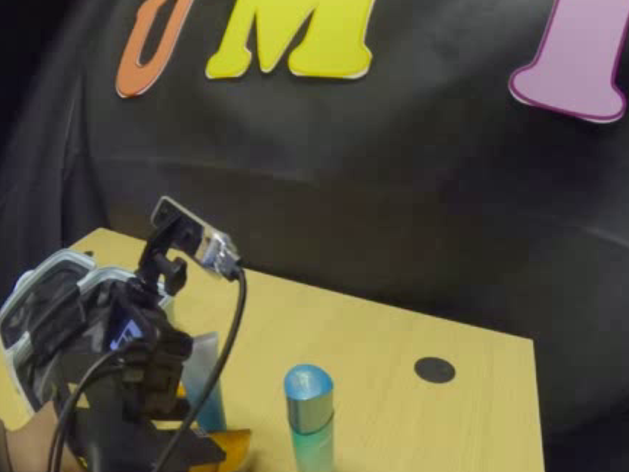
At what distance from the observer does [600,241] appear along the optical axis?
647 mm

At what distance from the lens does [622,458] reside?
730 millimetres

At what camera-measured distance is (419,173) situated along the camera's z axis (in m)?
0.725

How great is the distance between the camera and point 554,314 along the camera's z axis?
70.7 centimetres

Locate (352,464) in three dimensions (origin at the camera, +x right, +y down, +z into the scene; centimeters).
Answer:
(2.6, 26.9, 45.7)

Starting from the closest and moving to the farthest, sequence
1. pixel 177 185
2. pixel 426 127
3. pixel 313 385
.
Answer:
pixel 313 385, pixel 426 127, pixel 177 185

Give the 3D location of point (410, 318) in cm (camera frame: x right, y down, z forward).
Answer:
(16.0, 15.5, 77.2)

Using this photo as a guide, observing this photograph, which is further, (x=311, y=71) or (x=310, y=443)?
(x=311, y=71)

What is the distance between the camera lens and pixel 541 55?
0.606 meters

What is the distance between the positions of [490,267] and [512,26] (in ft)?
1.438

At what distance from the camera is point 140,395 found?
30.5 cm

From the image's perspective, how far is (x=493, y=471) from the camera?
44.0 cm

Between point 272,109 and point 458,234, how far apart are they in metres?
0.396

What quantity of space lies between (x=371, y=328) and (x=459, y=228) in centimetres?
22.5

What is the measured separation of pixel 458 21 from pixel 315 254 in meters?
0.483

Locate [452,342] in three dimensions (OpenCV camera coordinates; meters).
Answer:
(0.218, 0.189, 0.712)

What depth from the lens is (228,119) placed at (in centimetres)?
82.9

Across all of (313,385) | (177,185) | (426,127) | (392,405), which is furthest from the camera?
(177,185)

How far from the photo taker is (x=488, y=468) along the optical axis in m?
0.443

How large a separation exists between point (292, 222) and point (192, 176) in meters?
0.236

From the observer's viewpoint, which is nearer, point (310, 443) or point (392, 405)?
point (310, 443)

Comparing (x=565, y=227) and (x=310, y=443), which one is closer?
(x=310, y=443)

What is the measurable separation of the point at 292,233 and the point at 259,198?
0.094 m
